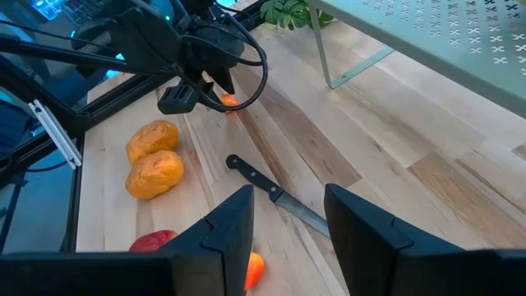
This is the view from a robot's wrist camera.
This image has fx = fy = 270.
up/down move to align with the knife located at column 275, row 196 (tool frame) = 0.11 m down
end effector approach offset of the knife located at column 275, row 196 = 0.19 m
